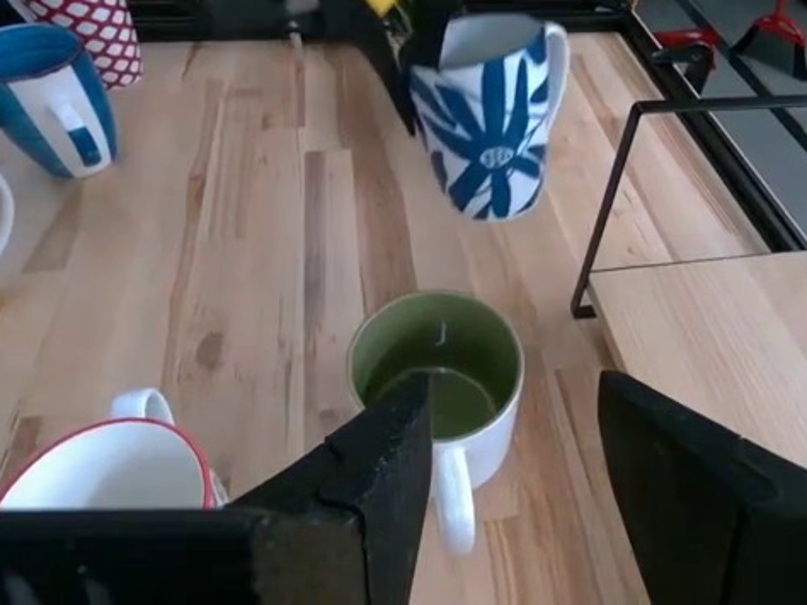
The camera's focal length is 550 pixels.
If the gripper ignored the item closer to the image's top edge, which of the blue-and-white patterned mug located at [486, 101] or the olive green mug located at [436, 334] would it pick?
The olive green mug.

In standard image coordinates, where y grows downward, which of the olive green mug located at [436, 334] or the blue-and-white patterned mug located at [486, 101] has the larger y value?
The olive green mug.

